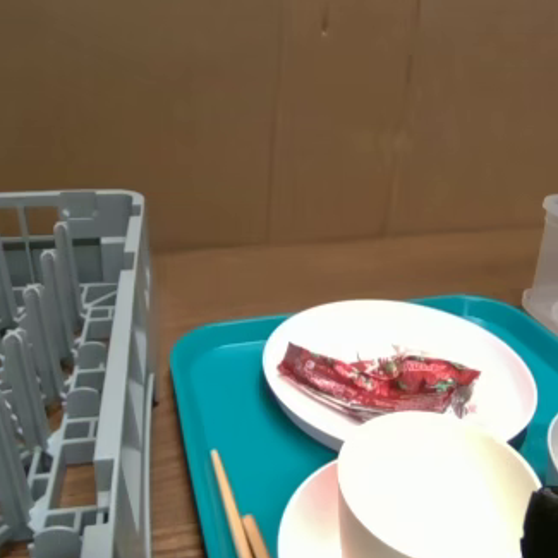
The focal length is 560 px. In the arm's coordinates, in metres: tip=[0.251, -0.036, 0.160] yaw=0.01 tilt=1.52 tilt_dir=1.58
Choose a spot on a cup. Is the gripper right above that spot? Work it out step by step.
Cup: pixel (431, 505)
Going straight down, the gripper lands: below the picture
Gap right in the picture ≈ 0.066 m
Gap up in the picture ≈ 0.077 m
Picture right, in the arm's axes = (cos(yaw), sin(yaw)) = (cos(0.01), sin(0.01)) = (1.000, 0.010)
Picture up, in the arm's axes = (-sin(yaw), cos(yaw)) = (-0.010, 1.000)
Move = gap right * picture right + gap up * picture up = 0.066 * (1.000, 0.010) + 0.077 * (-0.010, 1.000) = (0.065, 0.078) m
New position = tip + move = (0.251, -0.036) + (0.065, 0.078) = (0.316, 0.042) m
Distance to move = sqrt(0.065^2 + 0.078^2) = 0.102 m
Lined up (within 0.02 m)? 0.102 >= 0.02, so no
